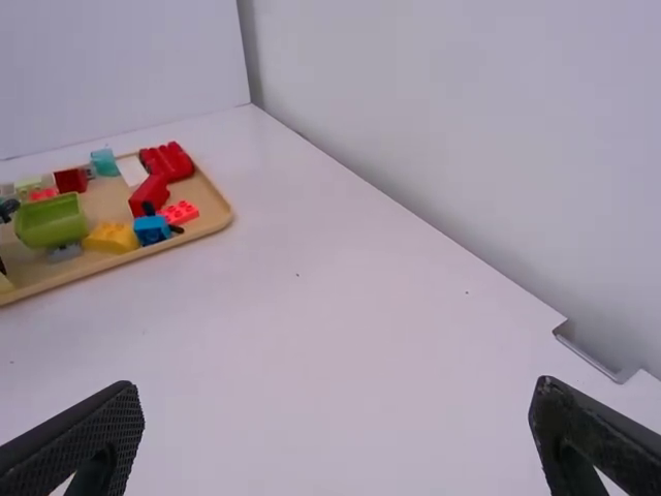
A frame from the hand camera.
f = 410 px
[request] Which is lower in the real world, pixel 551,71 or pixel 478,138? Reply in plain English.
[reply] Of pixel 551,71 and pixel 478,138, pixel 478,138 is lower.
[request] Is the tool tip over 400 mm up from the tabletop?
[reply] no
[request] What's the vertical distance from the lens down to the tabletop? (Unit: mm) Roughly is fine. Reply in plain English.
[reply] The camera is 291 mm above the tabletop.
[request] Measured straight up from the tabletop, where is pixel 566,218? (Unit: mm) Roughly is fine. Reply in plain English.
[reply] Measured up from the tabletop, pixel 566,218 is at 77 mm.
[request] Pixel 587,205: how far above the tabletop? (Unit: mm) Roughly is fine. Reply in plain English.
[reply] Pixel 587,205 is 97 mm above the tabletop.
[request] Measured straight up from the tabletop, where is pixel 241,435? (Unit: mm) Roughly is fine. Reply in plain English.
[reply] Relative to the tabletop, the height of pixel 241,435 is 0 mm.
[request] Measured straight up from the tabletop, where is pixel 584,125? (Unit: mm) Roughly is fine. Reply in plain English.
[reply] Pixel 584,125 is 160 mm above the tabletop.
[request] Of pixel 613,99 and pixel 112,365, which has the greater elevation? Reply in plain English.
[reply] The one that's higher is pixel 613,99.
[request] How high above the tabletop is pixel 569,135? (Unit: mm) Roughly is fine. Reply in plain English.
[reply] Measured up from the tabletop, pixel 569,135 is at 148 mm.
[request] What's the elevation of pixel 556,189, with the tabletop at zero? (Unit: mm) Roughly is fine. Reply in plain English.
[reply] Measured up from the tabletop, pixel 556,189 is at 98 mm.
